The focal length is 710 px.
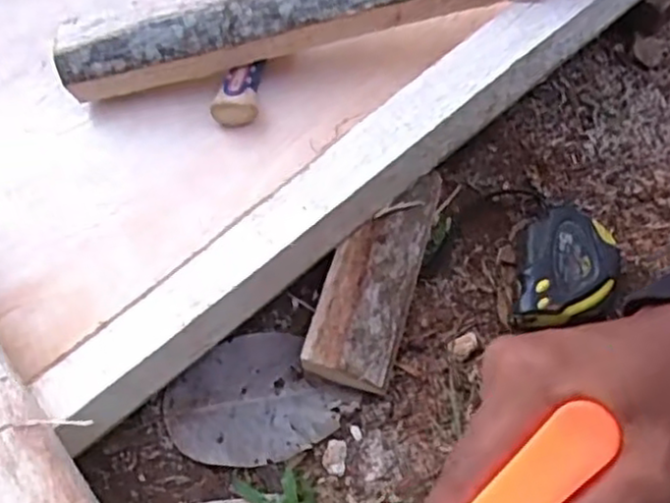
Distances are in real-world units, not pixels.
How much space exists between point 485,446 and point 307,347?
22.4cm

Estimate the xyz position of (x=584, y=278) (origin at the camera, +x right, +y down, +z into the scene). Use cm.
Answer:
(16.4, 1.8, 47.0)

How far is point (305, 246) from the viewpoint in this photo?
44.6cm

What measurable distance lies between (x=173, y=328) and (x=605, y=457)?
0.260 metres

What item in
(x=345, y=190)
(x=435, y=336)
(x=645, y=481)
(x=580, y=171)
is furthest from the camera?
(x=580, y=171)

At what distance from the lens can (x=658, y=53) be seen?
587mm

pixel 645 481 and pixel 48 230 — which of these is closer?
pixel 645 481

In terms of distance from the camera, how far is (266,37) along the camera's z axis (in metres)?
0.508

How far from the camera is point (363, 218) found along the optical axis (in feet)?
1.587

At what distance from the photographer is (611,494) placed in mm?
233

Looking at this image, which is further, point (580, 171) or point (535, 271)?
point (580, 171)

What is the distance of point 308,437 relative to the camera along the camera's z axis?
47.3 cm

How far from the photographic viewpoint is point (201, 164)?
529 mm

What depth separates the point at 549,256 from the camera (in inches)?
18.80

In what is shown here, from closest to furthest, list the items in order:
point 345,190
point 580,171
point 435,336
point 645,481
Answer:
point 645,481 → point 345,190 → point 435,336 → point 580,171

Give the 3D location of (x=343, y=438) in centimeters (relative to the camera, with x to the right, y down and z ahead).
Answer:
(0.6, 12.4, 47.4)

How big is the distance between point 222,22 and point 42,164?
176 millimetres

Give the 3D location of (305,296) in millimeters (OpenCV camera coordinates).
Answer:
(-22, 32, 515)

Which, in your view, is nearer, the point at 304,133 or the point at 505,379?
the point at 505,379

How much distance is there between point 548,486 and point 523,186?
337 millimetres

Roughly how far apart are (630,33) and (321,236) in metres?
0.325

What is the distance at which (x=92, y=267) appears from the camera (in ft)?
1.642

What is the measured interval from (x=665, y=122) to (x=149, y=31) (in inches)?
15.78
